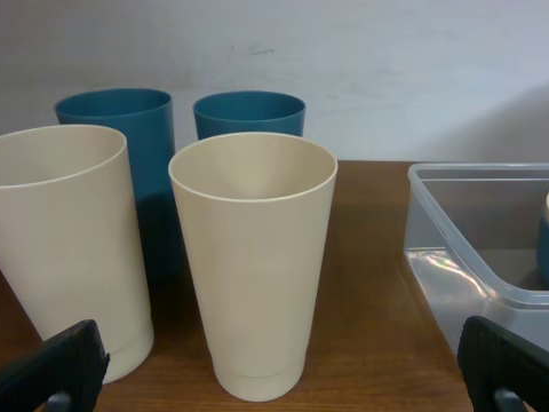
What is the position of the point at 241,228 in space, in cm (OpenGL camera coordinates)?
(-1.5, -1.0, -17.4)

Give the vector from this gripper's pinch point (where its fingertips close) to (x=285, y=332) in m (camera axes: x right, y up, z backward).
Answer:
(0.005, -0.042, -0.128)

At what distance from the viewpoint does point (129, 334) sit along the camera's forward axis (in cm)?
26.6

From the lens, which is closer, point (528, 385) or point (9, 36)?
point (528, 385)

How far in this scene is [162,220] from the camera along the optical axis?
336 mm

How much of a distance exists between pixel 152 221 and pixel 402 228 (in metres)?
0.289

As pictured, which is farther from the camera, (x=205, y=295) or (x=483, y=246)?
(x=483, y=246)

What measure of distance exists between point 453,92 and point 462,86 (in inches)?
0.61

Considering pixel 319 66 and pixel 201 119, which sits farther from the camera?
pixel 319 66

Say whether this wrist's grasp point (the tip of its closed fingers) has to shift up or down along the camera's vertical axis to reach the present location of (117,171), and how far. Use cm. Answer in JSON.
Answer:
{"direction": "up", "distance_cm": 5.4}

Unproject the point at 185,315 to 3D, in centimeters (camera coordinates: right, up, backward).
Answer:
(-7.8, -9.7, -33.1)

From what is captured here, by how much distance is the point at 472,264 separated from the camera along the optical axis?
0.793ft

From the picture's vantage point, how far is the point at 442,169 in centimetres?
35.8

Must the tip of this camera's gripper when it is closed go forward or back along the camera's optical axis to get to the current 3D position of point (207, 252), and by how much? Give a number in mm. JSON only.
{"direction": "forward", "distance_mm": 95}

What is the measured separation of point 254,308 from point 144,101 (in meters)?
0.228

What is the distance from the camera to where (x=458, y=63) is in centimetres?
55.1

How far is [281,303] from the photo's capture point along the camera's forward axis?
0.675ft

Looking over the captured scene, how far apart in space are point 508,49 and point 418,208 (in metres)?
0.377

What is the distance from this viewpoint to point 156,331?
31.5 cm

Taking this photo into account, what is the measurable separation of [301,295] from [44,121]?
0.599 metres

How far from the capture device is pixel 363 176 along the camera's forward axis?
57.4 centimetres

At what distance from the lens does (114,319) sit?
9.84 inches

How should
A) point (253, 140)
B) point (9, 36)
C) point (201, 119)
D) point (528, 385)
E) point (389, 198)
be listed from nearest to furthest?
point (528, 385)
point (253, 140)
point (201, 119)
point (389, 198)
point (9, 36)

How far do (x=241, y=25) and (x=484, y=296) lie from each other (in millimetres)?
477

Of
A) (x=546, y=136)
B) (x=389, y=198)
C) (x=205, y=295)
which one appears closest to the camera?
(x=205, y=295)

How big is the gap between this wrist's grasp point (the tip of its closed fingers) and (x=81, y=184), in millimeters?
146

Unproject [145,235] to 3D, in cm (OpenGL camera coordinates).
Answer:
(-11.5, -2.6, -33.5)
